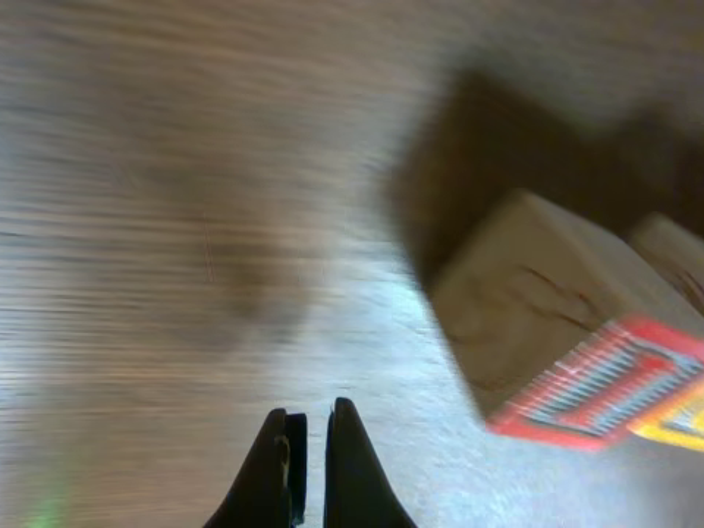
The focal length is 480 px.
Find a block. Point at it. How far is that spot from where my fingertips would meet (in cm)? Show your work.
Where the fingertips would meet: at (293, 433), depth ≈ 9.5 cm
Block: at (580, 339), depth ≈ 6.6 cm
Forward = object depth - fingertip depth = 6.6 - 9.5 = -2.9 cm
Right of the fingertips ≈ 4.0 cm
Down from the fingertips ≈ -2.3 cm
Distance = √(forward² + right² + down²) = √((-2.9)² + 4.0² + (-2.3)²) = 5.4 cm
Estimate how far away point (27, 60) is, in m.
0.059
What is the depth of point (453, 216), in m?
0.085
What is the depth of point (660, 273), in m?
0.085
